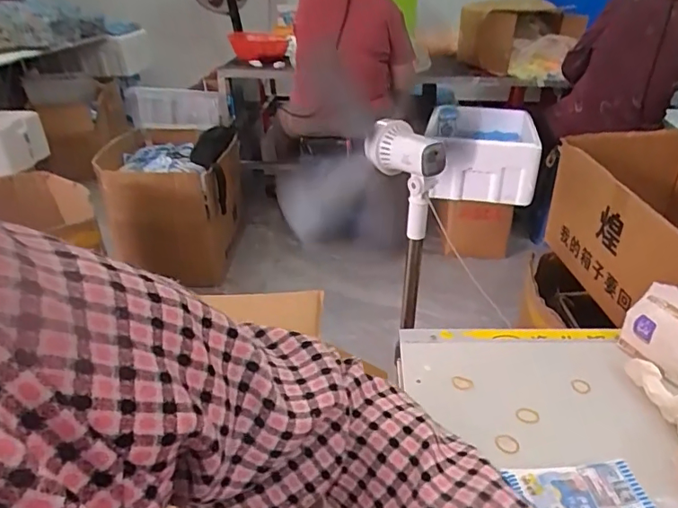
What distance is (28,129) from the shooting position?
6.106 feet

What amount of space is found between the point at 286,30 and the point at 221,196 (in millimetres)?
818

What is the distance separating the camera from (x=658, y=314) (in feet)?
1.680

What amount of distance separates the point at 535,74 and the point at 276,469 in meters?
1.929

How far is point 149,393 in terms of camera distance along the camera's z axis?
0.653 ft

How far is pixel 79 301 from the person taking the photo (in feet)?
0.629

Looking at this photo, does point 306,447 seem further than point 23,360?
Yes

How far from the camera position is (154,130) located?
1.769m

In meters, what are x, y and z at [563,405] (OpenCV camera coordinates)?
(0.232, 0.156, 0.492)

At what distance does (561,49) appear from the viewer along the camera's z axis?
181.7 centimetres

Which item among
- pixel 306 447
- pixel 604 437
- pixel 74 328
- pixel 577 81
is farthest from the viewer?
pixel 577 81

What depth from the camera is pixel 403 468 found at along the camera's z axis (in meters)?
0.309

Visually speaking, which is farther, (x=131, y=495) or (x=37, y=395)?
(x=131, y=495)

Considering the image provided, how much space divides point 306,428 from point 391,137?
0.544 meters

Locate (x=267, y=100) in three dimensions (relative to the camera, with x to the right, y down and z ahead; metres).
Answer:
(-0.288, -0.637, 2.189)

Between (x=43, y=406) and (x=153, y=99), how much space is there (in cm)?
197.9

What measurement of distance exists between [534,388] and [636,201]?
0.508 meters

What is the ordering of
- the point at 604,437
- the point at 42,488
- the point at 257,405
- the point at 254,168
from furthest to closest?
the point at 254,168 → the point at 604,437 → the point at 257,405 → the point at 42,488

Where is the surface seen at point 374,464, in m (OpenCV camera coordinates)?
(0.024, 0.135, 0.318)

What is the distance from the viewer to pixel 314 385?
30.5cm

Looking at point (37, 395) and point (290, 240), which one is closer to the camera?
point (37, 395)

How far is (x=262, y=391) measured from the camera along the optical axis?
27.0cm

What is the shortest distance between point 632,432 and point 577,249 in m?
0.651
